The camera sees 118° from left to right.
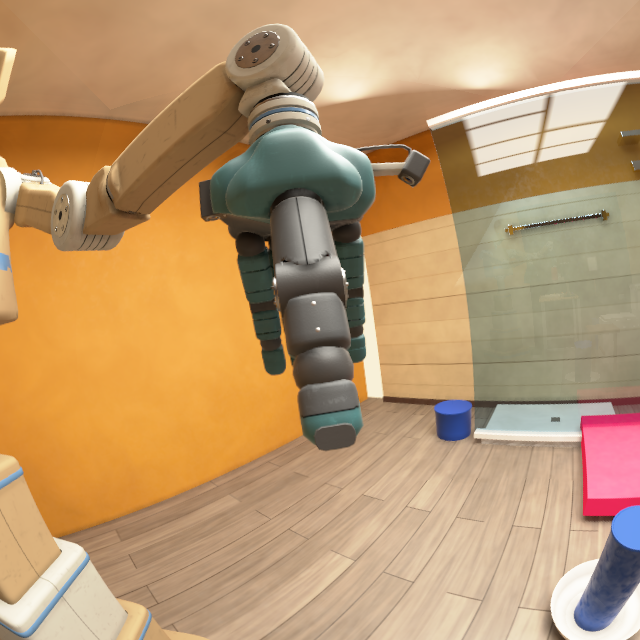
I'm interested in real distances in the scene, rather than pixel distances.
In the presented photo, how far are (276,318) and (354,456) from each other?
2005 mm

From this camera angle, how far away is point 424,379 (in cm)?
278.1

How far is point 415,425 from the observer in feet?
7.772

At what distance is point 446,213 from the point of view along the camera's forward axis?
2.423m

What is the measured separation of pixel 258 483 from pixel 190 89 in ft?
6.755

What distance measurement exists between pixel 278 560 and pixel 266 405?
4.293 feet

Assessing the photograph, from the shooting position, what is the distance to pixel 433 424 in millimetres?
2311

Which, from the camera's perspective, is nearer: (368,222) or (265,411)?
(265,411)

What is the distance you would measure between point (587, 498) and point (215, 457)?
7.118 ft

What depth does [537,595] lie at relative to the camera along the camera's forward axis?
1.884 feet

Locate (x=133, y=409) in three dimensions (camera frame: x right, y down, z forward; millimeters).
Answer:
(-1104, 530, 1562)

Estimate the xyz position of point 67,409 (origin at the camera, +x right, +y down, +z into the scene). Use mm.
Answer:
(-1383, 490, 1261)

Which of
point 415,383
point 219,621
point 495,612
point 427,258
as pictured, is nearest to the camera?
point 495,612

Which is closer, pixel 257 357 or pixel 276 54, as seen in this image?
pixel 276 54

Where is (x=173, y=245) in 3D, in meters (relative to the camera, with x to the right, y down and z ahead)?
(-0.957, -0.487, 1.840)

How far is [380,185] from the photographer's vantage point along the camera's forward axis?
2.801 meters

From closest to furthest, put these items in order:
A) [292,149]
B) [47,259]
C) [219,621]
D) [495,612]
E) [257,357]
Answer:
[292,149]
[495,612]
[219,621]
[47,259]
[257,357]

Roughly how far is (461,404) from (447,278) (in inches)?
42.43

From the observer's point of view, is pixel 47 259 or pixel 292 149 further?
pixel 47 259

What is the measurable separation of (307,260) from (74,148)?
2161 mm

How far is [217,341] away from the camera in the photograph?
204.7cm

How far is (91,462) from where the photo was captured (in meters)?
1.309

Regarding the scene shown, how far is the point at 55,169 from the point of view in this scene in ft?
3.992
